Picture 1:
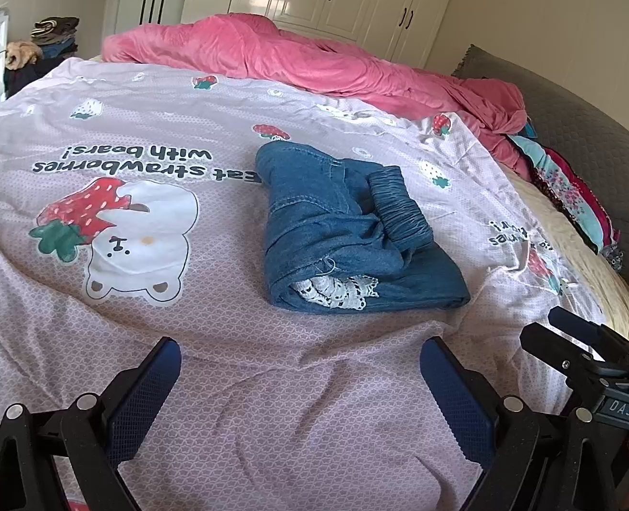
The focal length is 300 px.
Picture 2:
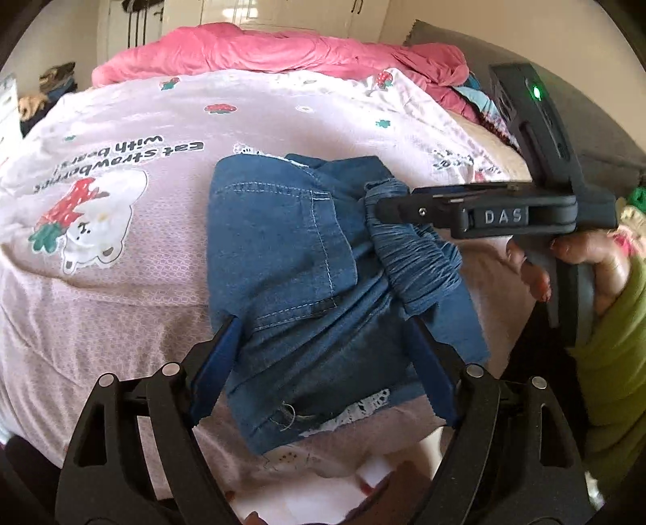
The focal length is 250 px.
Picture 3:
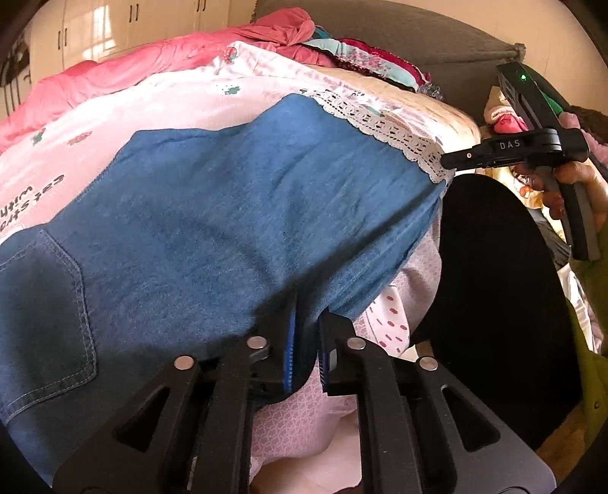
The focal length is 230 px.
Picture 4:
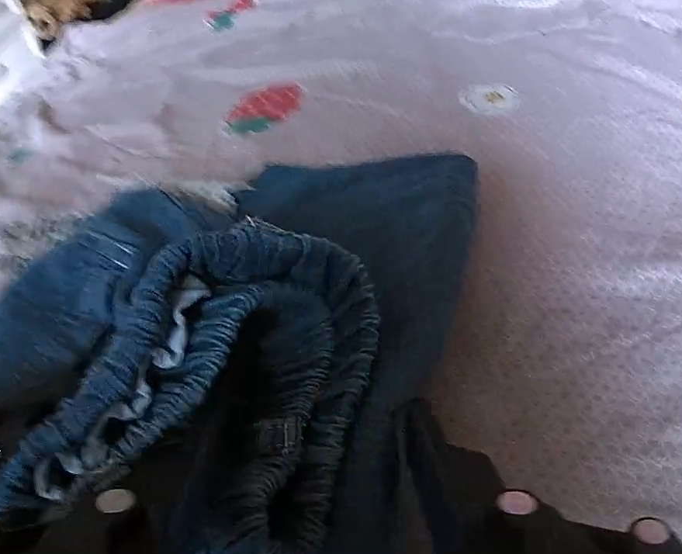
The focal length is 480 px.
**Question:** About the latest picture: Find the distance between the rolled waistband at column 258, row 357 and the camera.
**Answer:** Approximately 11.5 cm

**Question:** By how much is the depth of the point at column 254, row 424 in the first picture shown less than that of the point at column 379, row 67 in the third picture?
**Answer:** 68.9 cm

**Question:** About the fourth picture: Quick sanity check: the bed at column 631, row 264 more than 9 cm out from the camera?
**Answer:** Yes

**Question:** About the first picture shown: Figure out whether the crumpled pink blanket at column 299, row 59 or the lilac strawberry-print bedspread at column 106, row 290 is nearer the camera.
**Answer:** The lilac strawberry-print bedspread

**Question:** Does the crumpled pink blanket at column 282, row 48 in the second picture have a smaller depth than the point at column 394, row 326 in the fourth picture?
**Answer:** No

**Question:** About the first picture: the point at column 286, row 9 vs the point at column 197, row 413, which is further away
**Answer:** The point at column 286, row 9

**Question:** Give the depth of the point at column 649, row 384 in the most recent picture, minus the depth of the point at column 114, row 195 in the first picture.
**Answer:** -9.1 cm

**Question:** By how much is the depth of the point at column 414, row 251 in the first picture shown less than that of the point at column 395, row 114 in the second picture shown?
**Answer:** 20.6 cm

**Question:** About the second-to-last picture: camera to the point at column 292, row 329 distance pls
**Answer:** Approximately 8.7 cm

